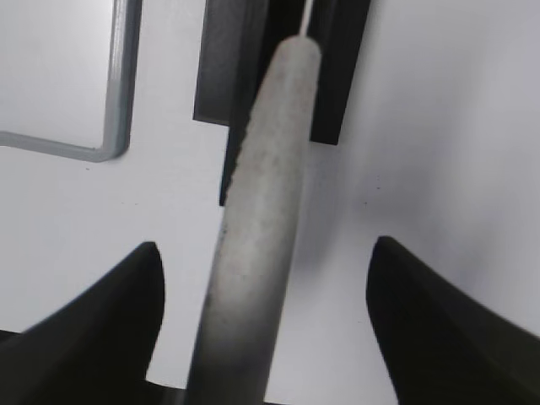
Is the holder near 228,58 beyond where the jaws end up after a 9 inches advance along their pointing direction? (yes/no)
no

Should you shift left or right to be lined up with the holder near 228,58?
Left, as far as I can tell.

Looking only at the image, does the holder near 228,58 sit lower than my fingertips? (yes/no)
No.

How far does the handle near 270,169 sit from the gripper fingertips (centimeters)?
4.4 centimeters away.

